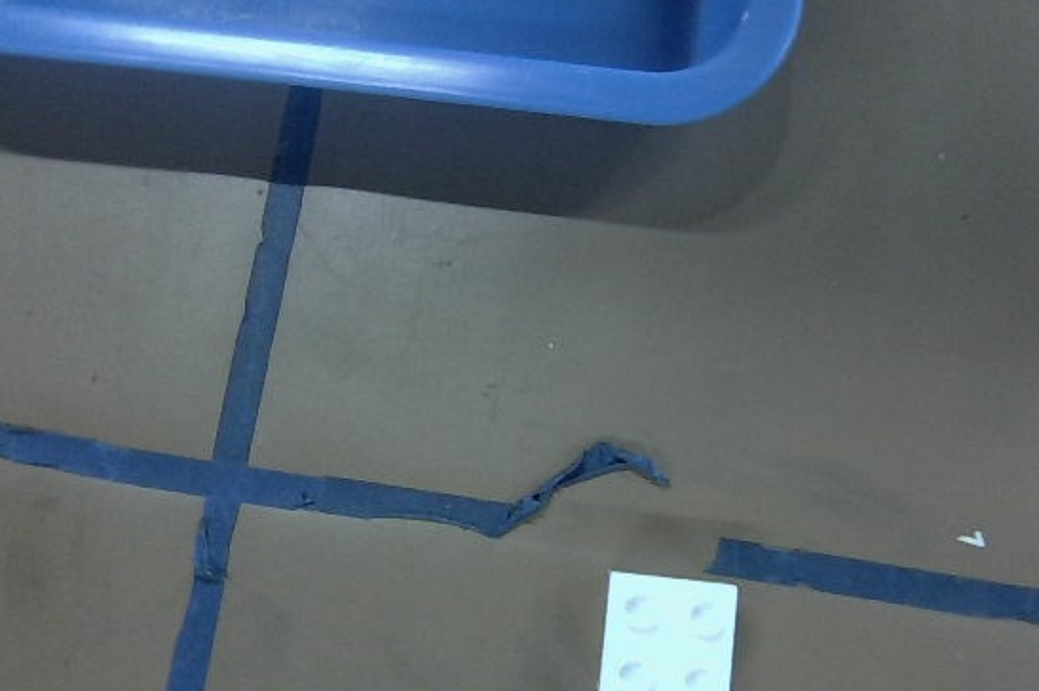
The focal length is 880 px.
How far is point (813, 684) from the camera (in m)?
0.233
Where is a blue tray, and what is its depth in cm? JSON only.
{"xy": [635, 54], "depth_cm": 25.7}
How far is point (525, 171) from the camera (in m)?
0.252
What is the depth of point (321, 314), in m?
0.248
